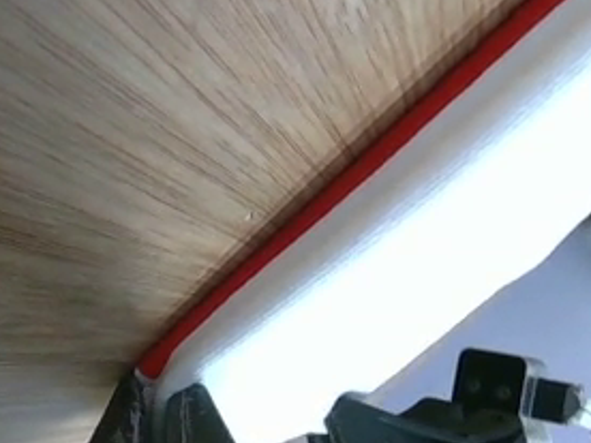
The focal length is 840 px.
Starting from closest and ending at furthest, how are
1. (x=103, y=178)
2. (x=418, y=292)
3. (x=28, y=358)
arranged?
(x=103, y=178) → (x=28, y=358) → (x=418, y=292)

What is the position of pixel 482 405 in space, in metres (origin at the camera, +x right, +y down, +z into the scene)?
(0.100, 0.099, 0.462)

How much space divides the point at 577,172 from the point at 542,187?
1.2 cm

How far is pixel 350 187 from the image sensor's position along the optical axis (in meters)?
0.14

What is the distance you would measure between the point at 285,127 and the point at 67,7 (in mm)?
50

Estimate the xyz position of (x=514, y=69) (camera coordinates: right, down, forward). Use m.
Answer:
(0.033, -0.023, 0.137)

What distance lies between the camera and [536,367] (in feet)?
1.52

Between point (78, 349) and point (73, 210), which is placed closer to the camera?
point (73, 210)

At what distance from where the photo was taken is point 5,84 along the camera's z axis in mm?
63

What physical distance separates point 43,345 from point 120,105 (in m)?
0.04

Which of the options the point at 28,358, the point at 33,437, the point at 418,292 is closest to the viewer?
the point at 28,358

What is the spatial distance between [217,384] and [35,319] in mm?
52

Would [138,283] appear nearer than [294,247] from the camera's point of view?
Yes

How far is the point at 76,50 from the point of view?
66 millimetres

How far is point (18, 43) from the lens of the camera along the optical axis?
0.06m

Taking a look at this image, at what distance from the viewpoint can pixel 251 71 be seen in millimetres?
91

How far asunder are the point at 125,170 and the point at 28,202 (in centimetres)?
1.2

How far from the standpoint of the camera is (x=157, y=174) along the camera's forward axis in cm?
9.3

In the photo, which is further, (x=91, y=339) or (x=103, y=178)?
(x=91, y=339)

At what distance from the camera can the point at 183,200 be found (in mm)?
103

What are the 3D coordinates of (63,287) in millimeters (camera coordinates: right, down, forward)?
(-27, 8, 97)

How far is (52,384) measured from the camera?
118 millimetres
